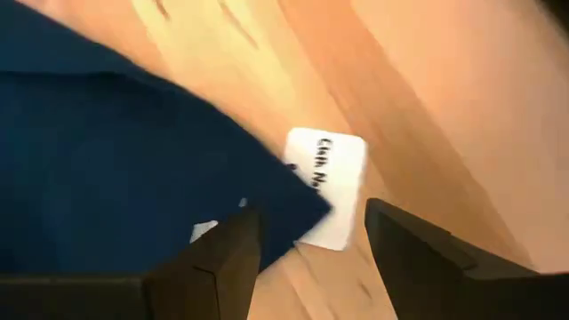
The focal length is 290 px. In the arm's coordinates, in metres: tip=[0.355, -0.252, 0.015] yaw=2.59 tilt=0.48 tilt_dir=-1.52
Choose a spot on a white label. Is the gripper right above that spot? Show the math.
White label: at (329, 186)
Going straight down, the gripper lands at: (322, 207)
Error right in the image ≈ 0.003 m
Error up in the image ≈ 0.009 m
Image right, in the arm's axes = (cos(yaw), sin(yaw)) = (cos(2.59), sin(2.59)) = (-0.852, 0.524)
Image up, in the arm's axes = (-sin(yaw), cos(yaw)) = (-0.524, -0.852)
Move = error right × image right + error up × image up = 0.003 × (-0.852, 0.524) + 0.009 × (-0.524, -0.852) = (-0.007, -0.006) m
New position = tip + move = (0.355, -0.252) + (-0.007, -0.006) = (0.348, -0.258) m
Length of the move = √((-0.007)² + (-0.006)²) = 0.009 m
Lined up (within 0.02 m)? 0.009 < 0.02, so yes
